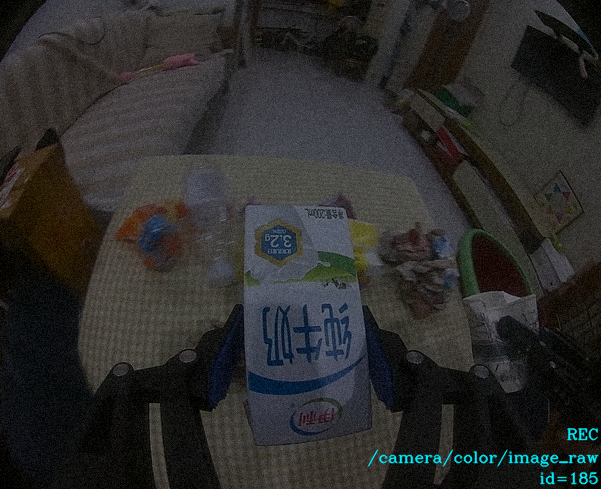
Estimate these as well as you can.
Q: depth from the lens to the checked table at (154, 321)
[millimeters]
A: 212
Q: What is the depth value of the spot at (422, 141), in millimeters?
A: 1573
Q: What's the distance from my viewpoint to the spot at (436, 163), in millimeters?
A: 1455
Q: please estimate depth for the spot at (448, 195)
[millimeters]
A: 1324
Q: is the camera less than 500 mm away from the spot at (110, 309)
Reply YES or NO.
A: YES
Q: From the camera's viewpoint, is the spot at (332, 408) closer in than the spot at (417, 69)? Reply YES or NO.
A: YES
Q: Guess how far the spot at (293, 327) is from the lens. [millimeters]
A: 90
